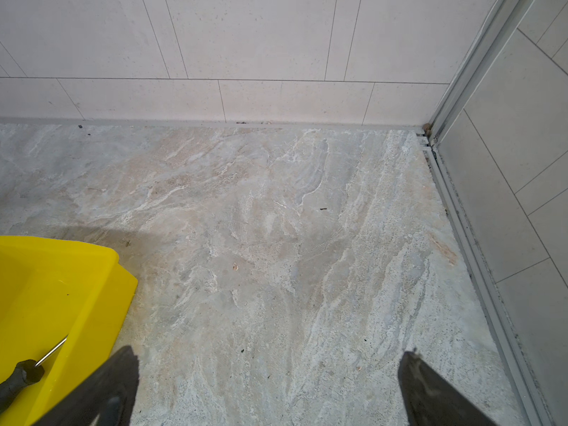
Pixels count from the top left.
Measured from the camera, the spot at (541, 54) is 13.3 inches away.
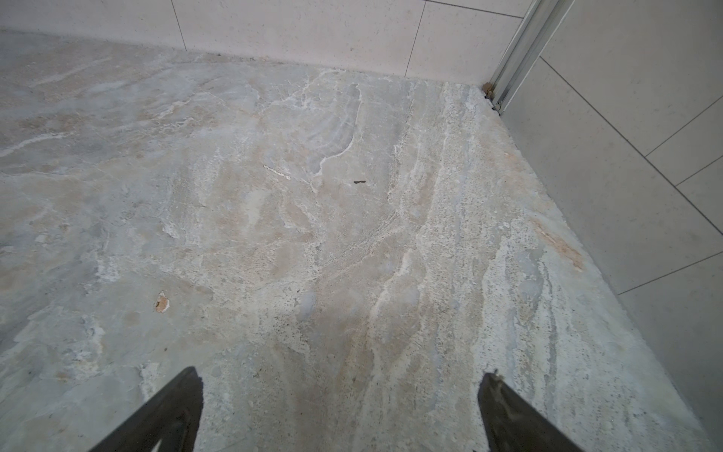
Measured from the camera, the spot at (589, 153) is 11.3 inches away.
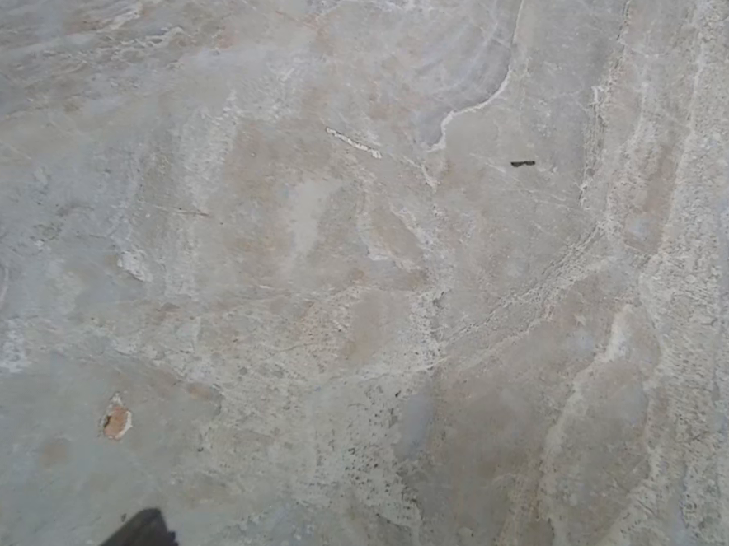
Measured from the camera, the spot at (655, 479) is 6.5 inches away.
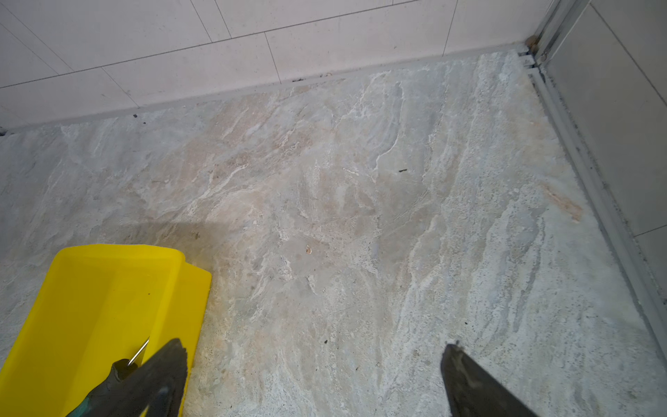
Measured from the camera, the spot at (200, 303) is 11.6 inches away.
